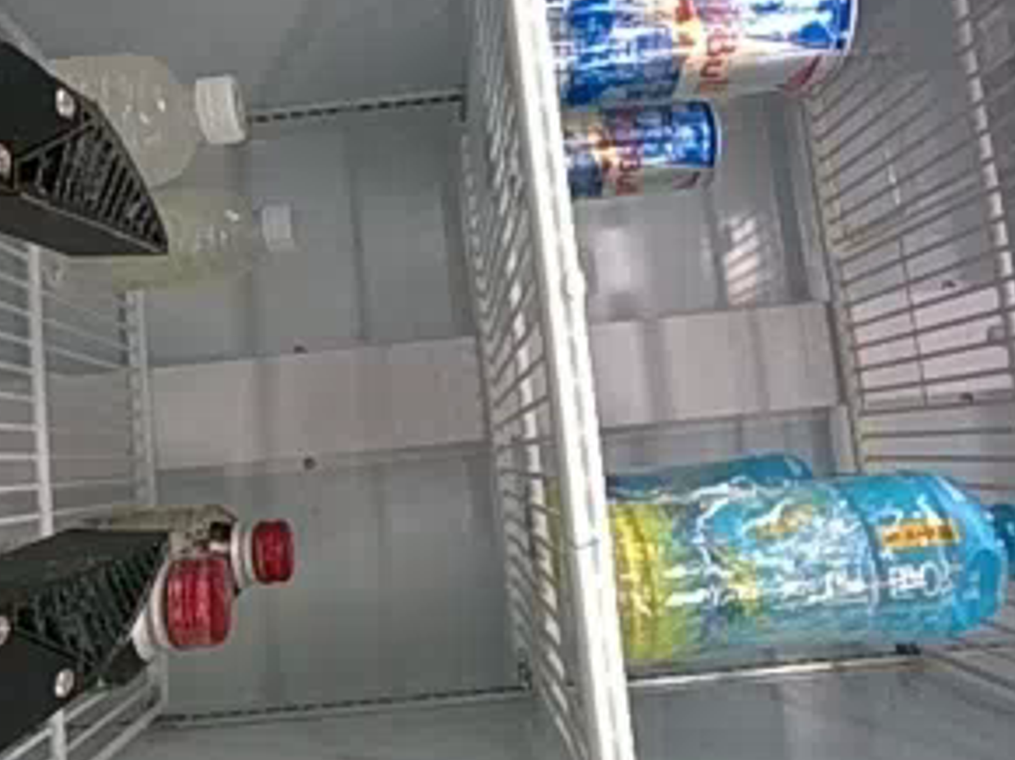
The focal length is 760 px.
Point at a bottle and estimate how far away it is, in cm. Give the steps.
Position in the image: (817, 562)
Opposite edges: (848, 483), (859, 640)
Apparent size = √((859 - 848)² + (640 - 483)²) = 157 px
Real size ≈ 6.2 cm
Depth = focal length × real size / apparent size = 760 × 6.2 / 157 = 30.0 cm
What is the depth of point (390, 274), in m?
0.64
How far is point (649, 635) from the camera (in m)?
0.29
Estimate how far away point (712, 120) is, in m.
0.45
